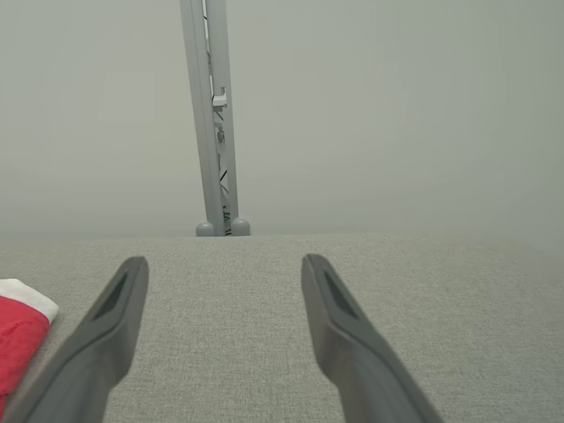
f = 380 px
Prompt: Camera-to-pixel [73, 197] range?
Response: 73.5 centimeters

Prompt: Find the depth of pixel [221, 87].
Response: 67.9 centimeters

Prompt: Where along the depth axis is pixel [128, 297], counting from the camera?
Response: 8.5 centimeters

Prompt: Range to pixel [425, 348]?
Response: 31.0 centimeters

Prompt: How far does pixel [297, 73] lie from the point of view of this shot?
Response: 67.5 centimeters

